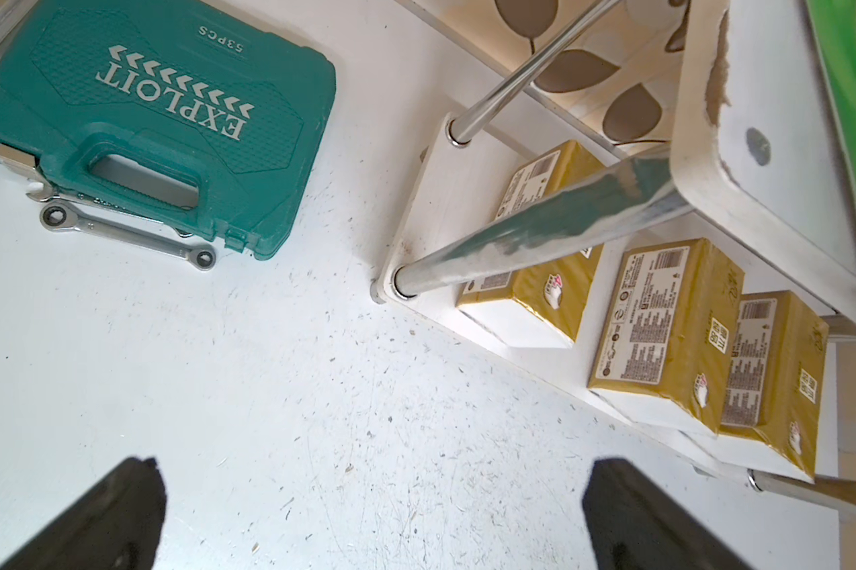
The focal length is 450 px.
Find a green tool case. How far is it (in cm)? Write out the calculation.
Location: (130, 72)
Edges: (111, 206), (208, 5)
Size in the image = sqrt((208 - 111)**2 + (206 - 5)**2) = 223 px
Actual size ~ 18.4 cm
Depth = focal length * actual size / size in the image = 450 * 18.4 / 223 = 37.1 cm
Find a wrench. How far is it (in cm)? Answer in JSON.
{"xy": [62, 217], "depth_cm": 36.9}
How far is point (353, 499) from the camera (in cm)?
40.4
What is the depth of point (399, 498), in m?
0.42
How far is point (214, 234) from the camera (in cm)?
37.5
